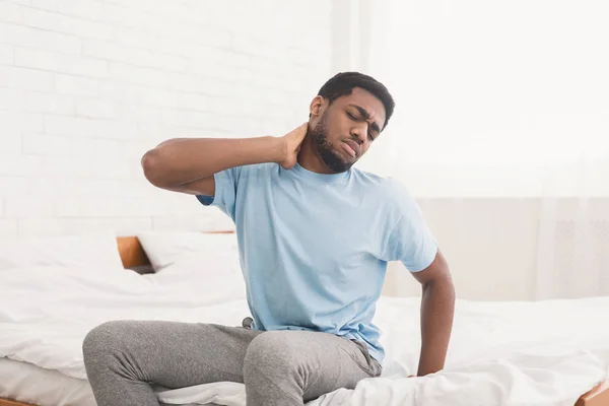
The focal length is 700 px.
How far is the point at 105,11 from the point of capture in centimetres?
293

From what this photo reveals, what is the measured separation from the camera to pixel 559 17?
307 centimetres

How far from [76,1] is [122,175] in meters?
0.73

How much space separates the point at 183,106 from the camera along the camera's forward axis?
321 centimetres

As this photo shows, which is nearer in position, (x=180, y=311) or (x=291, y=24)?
(x=180, y=311)

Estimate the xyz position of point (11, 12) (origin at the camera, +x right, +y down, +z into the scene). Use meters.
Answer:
(-1.10, -0.72, 2.63)

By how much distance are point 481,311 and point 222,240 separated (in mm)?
1183

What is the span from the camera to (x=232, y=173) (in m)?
1.59

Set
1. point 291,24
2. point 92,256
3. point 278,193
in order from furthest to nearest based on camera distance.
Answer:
point 291,24
point 92,256
point 278,193

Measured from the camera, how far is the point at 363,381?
4.62ft

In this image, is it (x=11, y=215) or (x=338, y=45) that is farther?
(x=338, y=45)

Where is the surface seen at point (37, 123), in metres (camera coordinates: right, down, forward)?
(-1.04, -0.31, 2.70)

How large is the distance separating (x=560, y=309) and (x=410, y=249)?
98cm

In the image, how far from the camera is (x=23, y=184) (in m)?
2.66

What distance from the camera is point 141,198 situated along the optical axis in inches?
120

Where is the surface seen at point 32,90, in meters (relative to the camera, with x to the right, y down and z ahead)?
(-1.05, -0.43, 2.69)

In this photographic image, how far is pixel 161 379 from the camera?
1449 mm

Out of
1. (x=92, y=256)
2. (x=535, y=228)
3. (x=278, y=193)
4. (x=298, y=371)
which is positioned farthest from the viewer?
(x=535, y=228)

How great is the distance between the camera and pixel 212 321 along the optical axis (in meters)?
2.22

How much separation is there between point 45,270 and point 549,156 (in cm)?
215

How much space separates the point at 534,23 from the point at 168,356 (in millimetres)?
2442

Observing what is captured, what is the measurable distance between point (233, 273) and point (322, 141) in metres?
1.33

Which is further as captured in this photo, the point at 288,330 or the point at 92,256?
the point at 92,256
